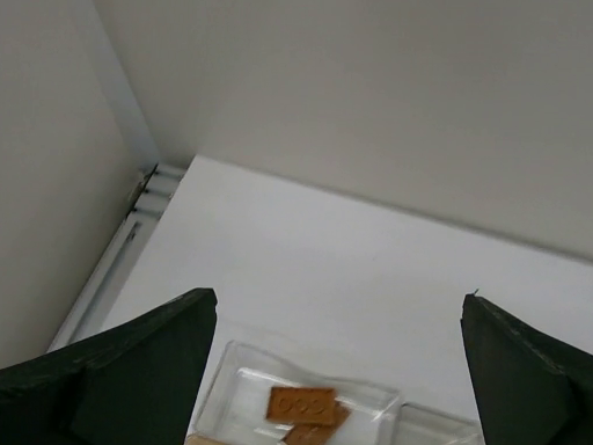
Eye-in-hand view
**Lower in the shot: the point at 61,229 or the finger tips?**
the finger tips

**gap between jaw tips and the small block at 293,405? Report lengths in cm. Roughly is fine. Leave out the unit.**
31

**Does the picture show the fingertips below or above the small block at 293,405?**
above

